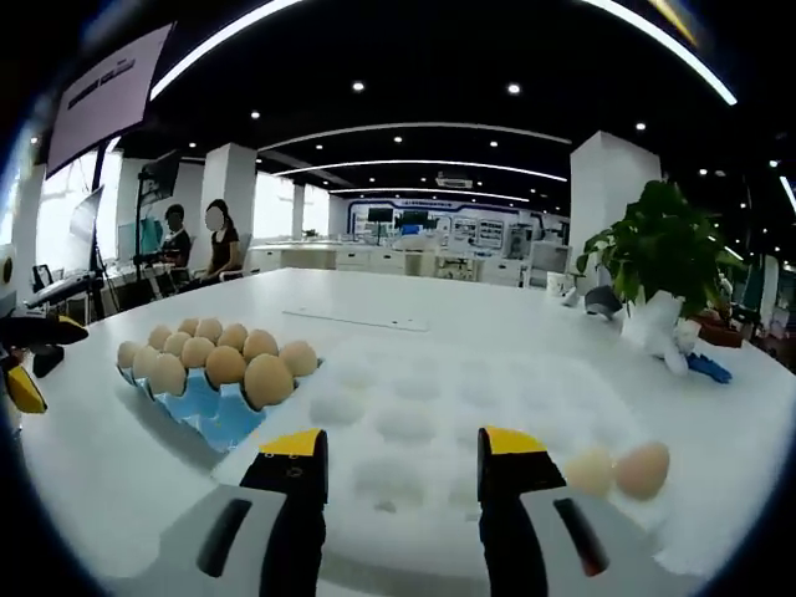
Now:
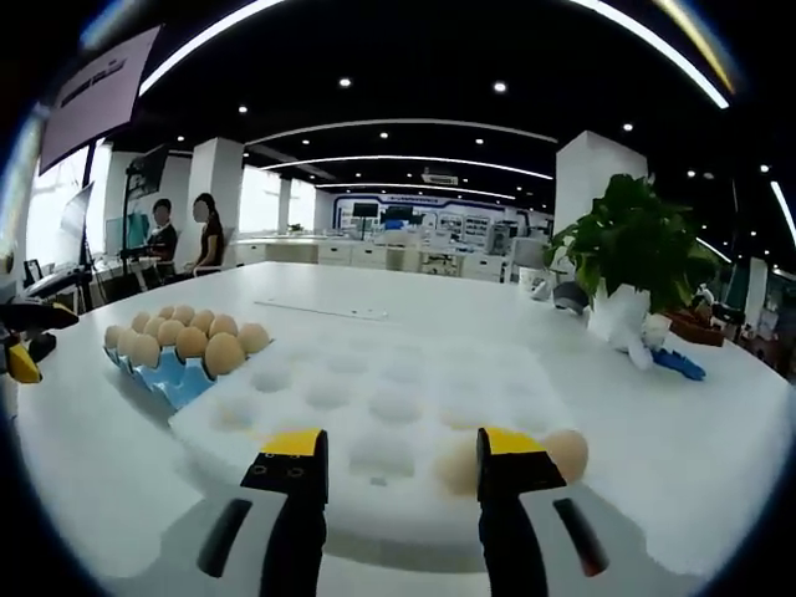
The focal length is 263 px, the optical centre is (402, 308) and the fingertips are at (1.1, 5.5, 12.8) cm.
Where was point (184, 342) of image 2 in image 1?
[216, 365]
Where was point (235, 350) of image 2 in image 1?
[281, 374]
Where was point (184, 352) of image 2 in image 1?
[217, 376]
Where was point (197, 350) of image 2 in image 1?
[233, 374]
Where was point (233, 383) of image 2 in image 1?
[285, 417]
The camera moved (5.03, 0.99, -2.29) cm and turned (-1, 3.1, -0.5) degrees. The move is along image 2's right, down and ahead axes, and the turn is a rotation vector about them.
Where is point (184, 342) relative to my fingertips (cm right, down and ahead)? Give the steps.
In image 1: (216, 365)
Lens distortion: large, but it has little effect on this depth
Without the rotation = (216, 365) rotated by (1, -3.1, 0.5) degrees = (194, 361)
Parallax in y = 361 - 342 = 19 px
Pixels from centre = 361 - 308 = 53 px
Depth = (focal length * move down - pixels from centre * move ahead) / parallax = (263 * 0.99 - 53 * (-2.29)) / 19 = (260.37 - (-121.37)) / 19 = 381.74 / 19 = 20.1 cm
Right of the camera: about -22.5 cm
Down from the camera: about 3.5 cm
Offset = (right, down, depth) - fingertips = (-22.5, 3.5, 20.1) - (1.1, 5.5, 12.8) = (-23.6, -2.0, 7.3) cm
Is that point where the fingertips would close? no
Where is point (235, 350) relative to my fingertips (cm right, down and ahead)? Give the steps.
In image 1: (281, 374)
Lens distortion: too large to triangulate
Estimated depth: about 21.0 cm
Right of the camera: about -15.7 cm
Down from the camera: about 3.9 cm
Offset = (right, down, depth) - fingertips = (-15.7, 3.9, 21.0) - (1.1, 5.5, 12.8) = (-16.8, -1.6, 8.2) cm
Is that point where the fingertips would close? no
